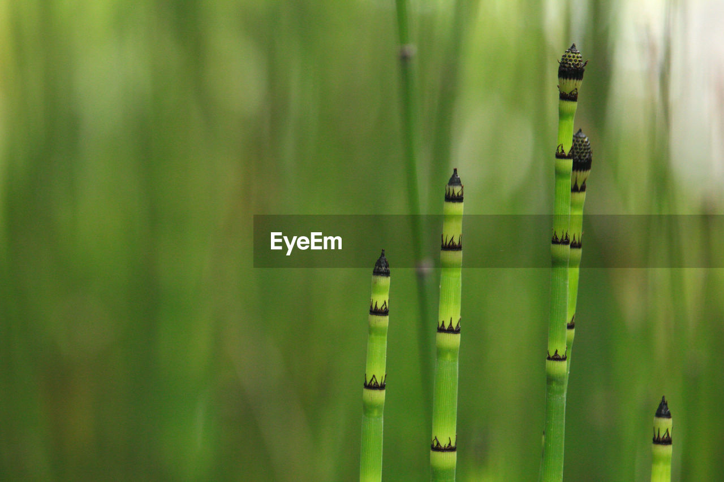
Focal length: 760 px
Q1. Depth of the short horsetail shoot at (447, 339) from the viewer?
(A) 0.49 meters (B) 0.24 meters
A1. B

